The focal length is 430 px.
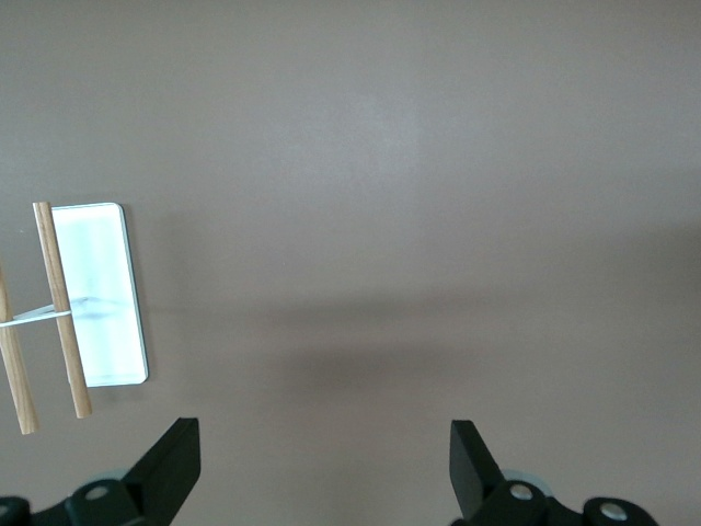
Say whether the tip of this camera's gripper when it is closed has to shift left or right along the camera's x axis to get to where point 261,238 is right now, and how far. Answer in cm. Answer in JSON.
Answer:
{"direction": "left", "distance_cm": 10.7}

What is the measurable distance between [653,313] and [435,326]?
0.28 metres

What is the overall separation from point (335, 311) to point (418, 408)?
0.17 meters

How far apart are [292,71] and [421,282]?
0.988 feet

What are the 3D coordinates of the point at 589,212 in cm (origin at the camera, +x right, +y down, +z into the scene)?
(29.1, -6.9, 52.1)

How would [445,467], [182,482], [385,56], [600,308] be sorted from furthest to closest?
1. [445,467]
2. [600,308]
3. [385,56]
4. [182,482]

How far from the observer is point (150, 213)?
21.23 inches

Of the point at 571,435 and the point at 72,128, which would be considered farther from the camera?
the point at 571,435

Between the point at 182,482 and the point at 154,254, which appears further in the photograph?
the point at 154,254

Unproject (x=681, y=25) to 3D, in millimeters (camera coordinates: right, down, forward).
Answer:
(376, -278, 486)

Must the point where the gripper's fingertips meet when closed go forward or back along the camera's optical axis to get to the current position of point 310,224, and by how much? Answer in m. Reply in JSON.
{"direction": "forward", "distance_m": 0.370}

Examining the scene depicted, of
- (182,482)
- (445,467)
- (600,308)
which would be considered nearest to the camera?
(182,482)

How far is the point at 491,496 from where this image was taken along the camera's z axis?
0.10 metres

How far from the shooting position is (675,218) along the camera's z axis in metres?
0.52

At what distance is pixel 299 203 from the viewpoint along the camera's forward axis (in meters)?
0.53

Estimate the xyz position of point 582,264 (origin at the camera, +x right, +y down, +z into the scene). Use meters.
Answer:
(0.287, -0.004, 0.531)

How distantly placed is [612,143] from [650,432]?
38.3 cm

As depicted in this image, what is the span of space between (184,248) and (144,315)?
0.355ft

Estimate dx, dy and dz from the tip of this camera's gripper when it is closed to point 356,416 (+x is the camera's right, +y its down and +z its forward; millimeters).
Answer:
(14, 139, 408)

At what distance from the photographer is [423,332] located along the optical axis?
551 millimetres

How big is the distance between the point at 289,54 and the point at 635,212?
0.46 metres

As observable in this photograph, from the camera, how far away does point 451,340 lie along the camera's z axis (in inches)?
21.72

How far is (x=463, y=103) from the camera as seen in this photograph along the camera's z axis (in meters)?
0.51

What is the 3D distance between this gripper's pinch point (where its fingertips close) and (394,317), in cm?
39.0

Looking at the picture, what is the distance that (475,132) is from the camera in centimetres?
51.1

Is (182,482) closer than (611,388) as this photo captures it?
Yes

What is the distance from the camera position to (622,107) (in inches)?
19.73
